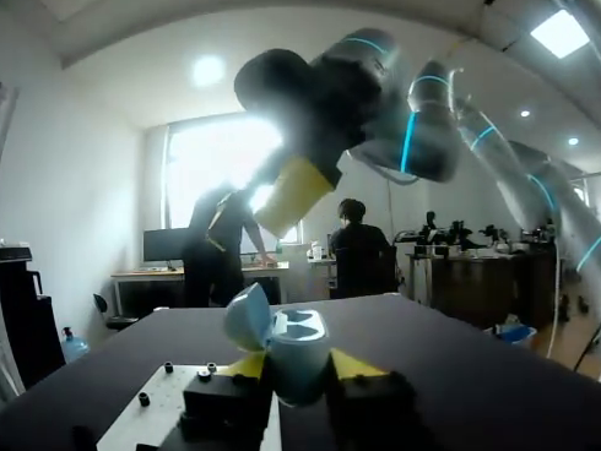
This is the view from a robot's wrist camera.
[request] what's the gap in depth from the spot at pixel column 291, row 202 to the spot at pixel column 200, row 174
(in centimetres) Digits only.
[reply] 274.5
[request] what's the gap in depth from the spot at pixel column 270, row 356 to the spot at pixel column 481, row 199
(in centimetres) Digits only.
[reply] 243.8
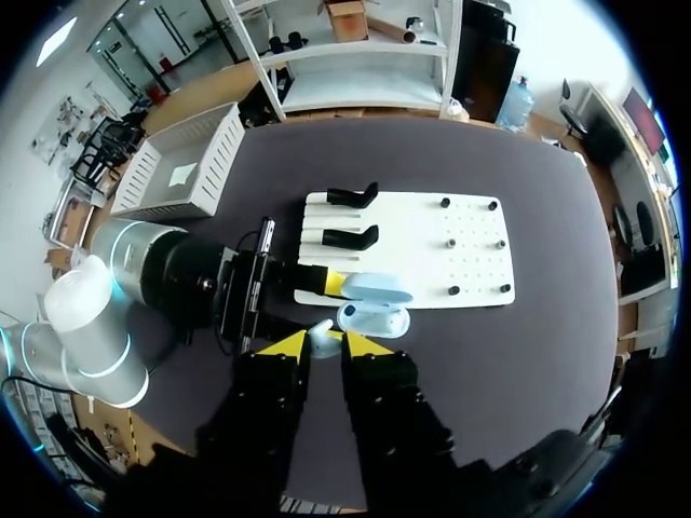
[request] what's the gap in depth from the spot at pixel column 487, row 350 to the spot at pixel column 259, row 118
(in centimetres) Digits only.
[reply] 116.0
